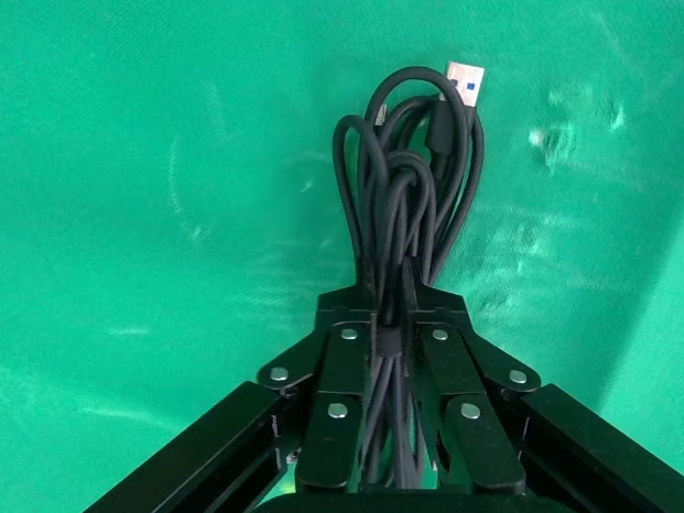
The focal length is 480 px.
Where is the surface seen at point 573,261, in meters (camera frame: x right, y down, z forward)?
(0.085, 0.002, 0.172)

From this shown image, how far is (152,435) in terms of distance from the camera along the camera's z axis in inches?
8.66

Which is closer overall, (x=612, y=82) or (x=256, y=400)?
(x=256, y=400)

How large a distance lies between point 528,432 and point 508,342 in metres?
0.09

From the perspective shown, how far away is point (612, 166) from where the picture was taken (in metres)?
0.16

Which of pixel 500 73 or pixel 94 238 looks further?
pixel 94 238

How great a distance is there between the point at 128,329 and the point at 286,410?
0.13 meters

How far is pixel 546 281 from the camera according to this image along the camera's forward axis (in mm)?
175

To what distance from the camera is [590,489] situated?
0.08m

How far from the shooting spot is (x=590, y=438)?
8.6 cm

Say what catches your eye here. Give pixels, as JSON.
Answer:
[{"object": "data cable", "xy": [406, 205]}]

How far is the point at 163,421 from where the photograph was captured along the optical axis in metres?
0.22

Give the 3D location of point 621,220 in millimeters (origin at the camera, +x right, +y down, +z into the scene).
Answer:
(100, -13, 166)

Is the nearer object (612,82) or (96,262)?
(612,82)

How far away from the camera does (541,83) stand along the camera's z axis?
0.16 metres

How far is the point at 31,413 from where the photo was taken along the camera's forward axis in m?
0.23

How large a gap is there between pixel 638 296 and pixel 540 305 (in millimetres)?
35

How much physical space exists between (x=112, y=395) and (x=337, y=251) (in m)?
0.12
